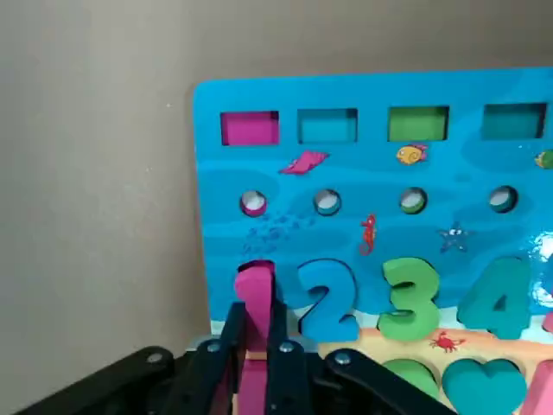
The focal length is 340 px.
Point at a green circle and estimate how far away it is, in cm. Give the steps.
Position in the image: (413, 374)
Endpoints: (394, 359), (438, 388)
Size in pixels = √((438 - 394)² + (388 - 359)²) = 53 px
Physical size ≈ 2.6 cm
Depth = focal length × physical size / size in pixels = 340 × 2.6 / 53 = 16.7 cm
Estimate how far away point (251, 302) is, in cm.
15.0
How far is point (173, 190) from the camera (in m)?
0.155
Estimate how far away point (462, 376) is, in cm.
15.7
